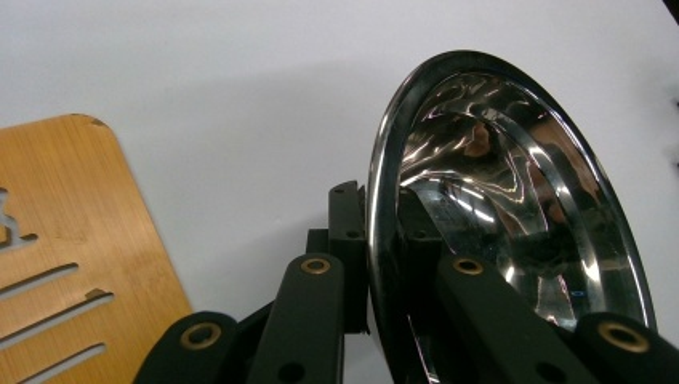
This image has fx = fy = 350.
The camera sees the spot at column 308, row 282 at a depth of 68 mm.
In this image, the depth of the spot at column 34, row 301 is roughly 117 mm.
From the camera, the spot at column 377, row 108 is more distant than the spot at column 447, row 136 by 47 mm.
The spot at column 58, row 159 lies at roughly 132 mm from the camera.
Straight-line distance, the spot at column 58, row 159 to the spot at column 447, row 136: 160 mm.
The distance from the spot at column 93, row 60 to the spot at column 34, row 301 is 102 mm.
